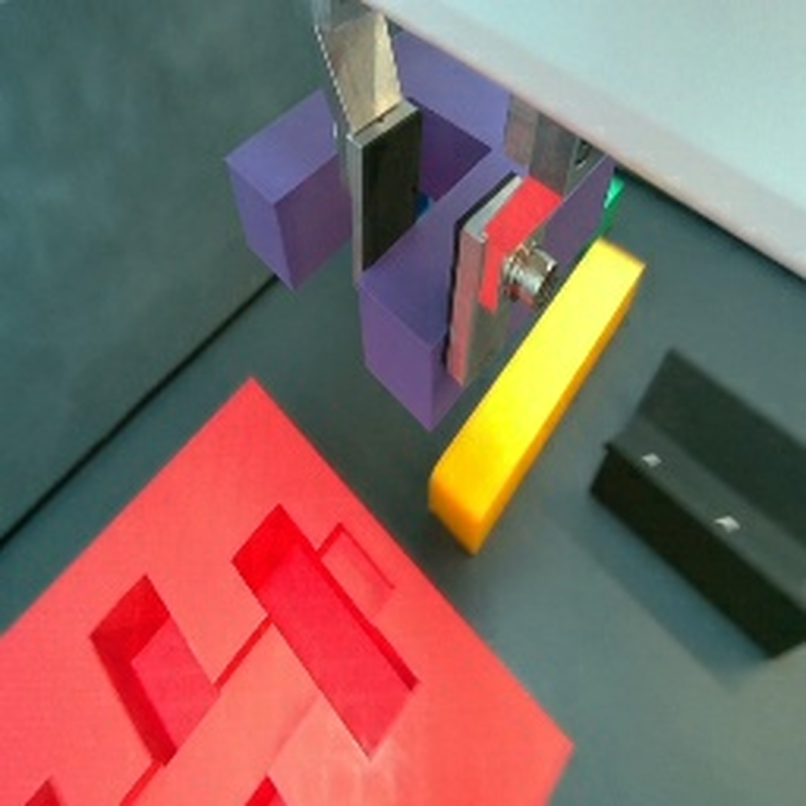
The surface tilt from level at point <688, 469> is 1 deg.
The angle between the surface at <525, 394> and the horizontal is 0 deg.
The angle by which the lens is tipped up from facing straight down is 34 deg.
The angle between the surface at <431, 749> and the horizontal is 1 deg.
